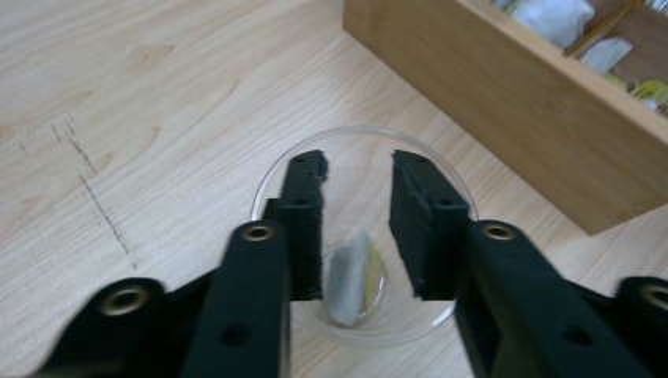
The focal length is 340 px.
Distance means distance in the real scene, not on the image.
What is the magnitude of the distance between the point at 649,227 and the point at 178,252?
282 mm

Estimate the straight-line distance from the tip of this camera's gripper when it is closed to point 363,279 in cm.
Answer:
9.0

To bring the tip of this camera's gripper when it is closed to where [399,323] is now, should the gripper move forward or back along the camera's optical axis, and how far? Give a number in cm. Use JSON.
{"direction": "forward", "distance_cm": 7.0}

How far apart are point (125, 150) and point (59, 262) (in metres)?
0.07

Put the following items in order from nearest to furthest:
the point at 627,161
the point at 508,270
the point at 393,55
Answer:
1. the point at 508,270
2. the point at 627,161
3. the point at 393,55

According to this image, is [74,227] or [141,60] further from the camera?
[141,60]

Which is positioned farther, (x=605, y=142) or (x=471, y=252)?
(x=605, y=142)

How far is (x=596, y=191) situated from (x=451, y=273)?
0.492 feet

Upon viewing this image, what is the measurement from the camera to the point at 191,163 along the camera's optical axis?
0.714 feet

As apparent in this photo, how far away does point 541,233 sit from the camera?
0.671 ft

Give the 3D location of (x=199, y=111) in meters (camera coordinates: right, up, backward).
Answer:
(-0.093, 0.054, -0.235)

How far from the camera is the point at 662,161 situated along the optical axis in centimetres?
15.0

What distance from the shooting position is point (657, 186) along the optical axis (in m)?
0.16

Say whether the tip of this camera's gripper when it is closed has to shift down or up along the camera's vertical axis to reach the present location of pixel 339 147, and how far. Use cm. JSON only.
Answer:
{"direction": "up", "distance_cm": 2.3}

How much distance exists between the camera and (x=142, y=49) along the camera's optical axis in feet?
0.85

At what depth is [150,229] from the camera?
0.20 meters

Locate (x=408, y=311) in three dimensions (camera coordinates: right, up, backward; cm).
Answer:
(3.9, -6.4, -18.1)

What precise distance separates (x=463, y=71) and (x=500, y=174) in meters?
0.07

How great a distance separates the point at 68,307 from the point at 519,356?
21.2 centimetres

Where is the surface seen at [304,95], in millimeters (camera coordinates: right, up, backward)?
(-21, 67, -244)

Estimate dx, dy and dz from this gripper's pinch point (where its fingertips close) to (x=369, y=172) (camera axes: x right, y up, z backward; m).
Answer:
(0.018, 0.006, -0.112)

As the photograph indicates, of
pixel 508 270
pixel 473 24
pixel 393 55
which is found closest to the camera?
pixel 508 270

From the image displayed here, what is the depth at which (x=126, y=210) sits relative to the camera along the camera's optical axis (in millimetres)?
202

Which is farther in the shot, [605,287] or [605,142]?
[605,287]

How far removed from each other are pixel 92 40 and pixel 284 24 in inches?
5.86

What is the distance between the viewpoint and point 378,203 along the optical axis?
0.690 feet

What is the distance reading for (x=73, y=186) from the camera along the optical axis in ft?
0.68
